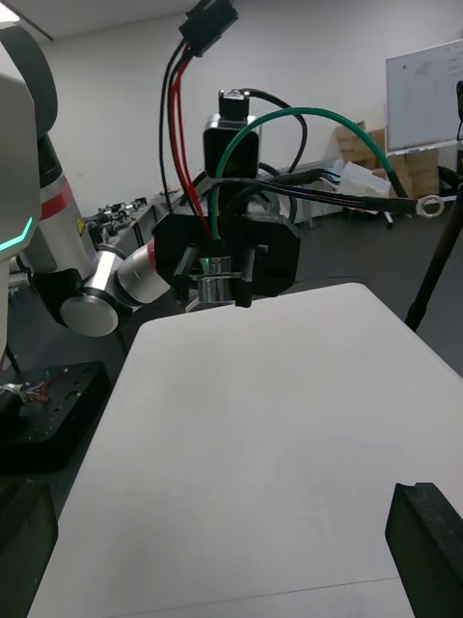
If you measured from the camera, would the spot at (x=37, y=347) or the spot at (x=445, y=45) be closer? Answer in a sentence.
For the spot at (x=37, y=347) versus the spot at (x=445, y=45), closer to the camera is the spot at (x=37, y=347).
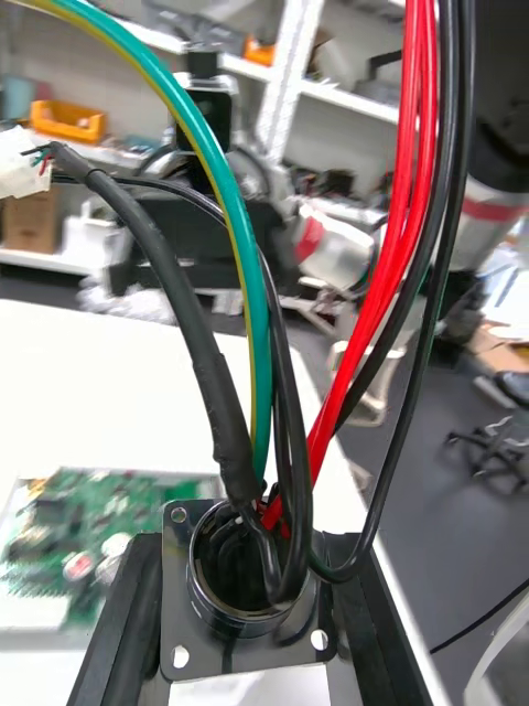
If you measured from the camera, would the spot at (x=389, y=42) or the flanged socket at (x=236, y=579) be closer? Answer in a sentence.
For the spot at (x=389, y=42) versus the flanged socket at (x=236, y=579), closer to the camera is the flanged socket at (x=236, y=579).
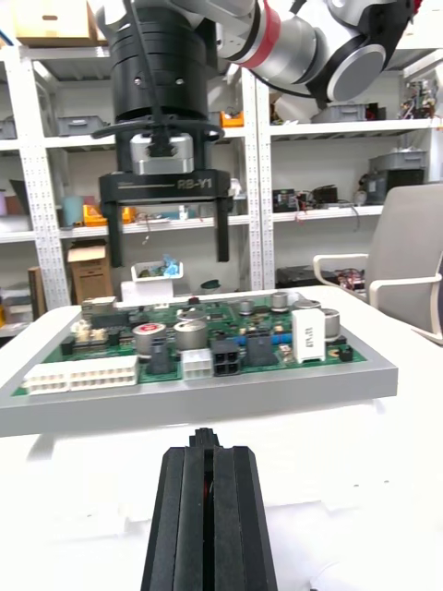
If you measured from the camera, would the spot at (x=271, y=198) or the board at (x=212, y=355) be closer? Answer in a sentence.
For the spot at (x=271, y=198) versus the board at (x=212, y=355), closer to the camera is the board at (x=212, y=355).
